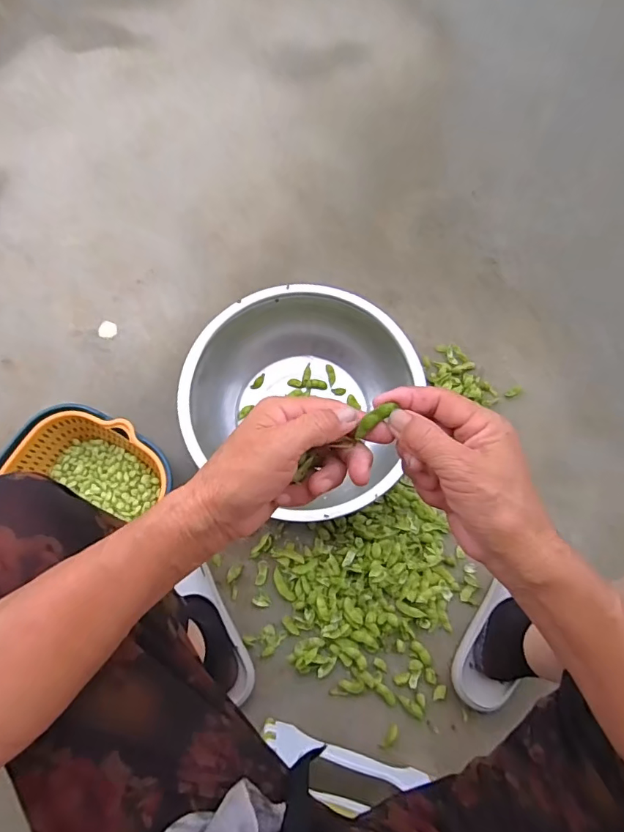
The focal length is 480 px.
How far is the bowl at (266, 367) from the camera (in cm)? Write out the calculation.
Opposite edges: (177, 385), (426, 385)
Physical size ~ 38.9 cm
Size in the image = 426 - 177 = 249 px
Depth = focal length * physical size / size in the image = 480 * 38.9 / 249 = 75.0 cm
